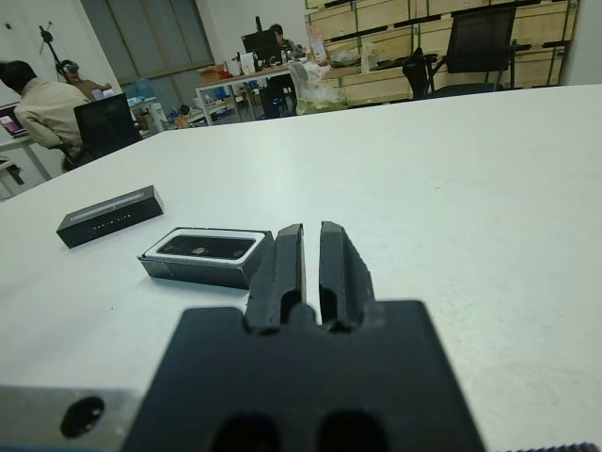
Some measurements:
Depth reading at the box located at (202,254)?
Around 22.0 cm.
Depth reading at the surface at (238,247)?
Around 22.0 cm.
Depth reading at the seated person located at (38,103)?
Around 172.7 cm.
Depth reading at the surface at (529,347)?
Around 13.5 cm.
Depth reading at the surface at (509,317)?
Around 15.1 cm.
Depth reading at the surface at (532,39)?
Around 192.5 cm.
